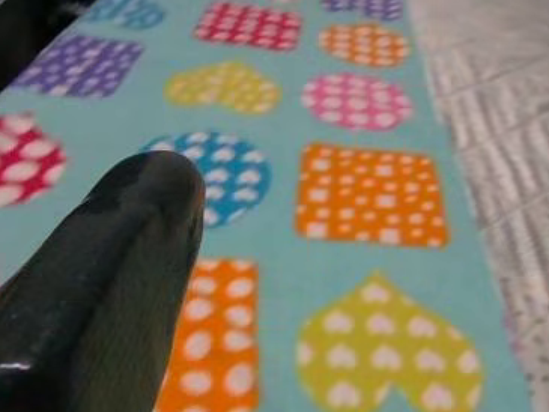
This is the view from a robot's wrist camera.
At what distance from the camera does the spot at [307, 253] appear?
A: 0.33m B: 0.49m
B
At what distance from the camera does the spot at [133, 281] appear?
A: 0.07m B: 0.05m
A
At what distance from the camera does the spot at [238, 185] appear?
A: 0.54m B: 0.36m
A
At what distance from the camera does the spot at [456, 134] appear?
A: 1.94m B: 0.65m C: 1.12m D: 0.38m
B
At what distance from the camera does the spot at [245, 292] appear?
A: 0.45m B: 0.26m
A
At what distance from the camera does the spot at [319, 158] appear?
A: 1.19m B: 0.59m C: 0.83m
B
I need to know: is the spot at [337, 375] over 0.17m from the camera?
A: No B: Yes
B
